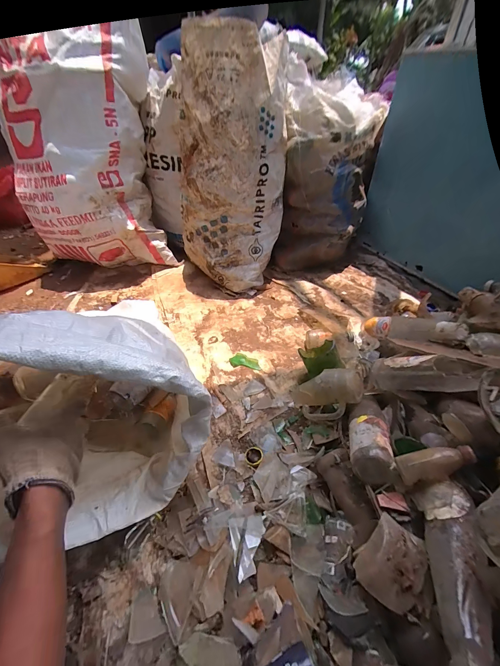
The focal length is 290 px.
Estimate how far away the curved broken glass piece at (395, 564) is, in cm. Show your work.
Edges: (361, 546), (421, 592)
Physical size ≈ 9.6 cm
Apparent size = √((421 - 361)² + (592 - 546)²) = 76 px
Depth = focal length · physical size / apparent size = 290 · 9.6 / 76 = 36.6 cm
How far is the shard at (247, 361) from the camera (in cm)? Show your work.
Edges: (228, 360), (259, 365)
Physical size ≈ 7.9 cm
Apparent size = √((259 - 228)² + (365 - 360)²) = 31 px
Depth = focal length · physical size / apparent size = 290 · 7.9 / 31 = 73.9 cm
